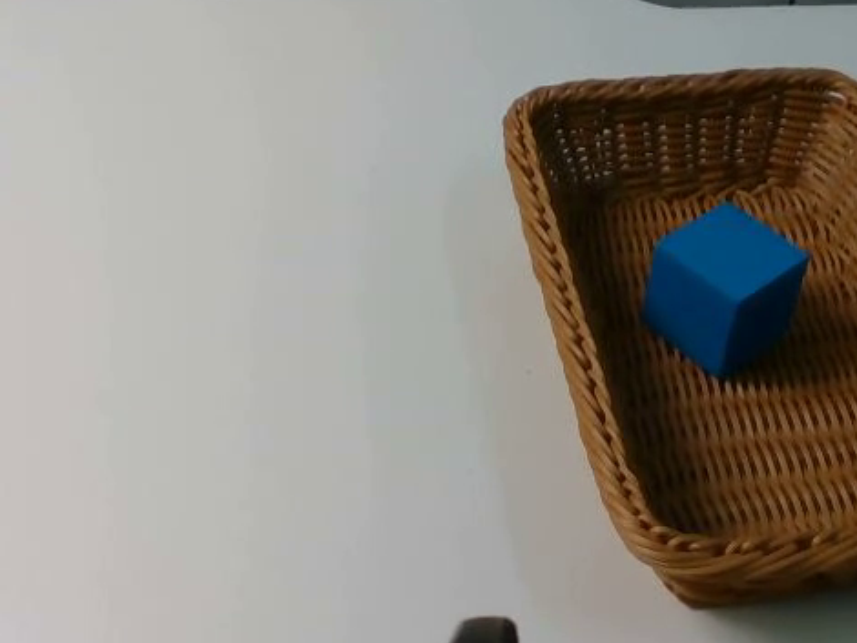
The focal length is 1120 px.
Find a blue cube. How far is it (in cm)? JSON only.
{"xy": [721, 288], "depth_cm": 48.8}
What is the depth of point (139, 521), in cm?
46.5
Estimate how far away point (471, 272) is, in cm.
57.8
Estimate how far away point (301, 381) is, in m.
0.522
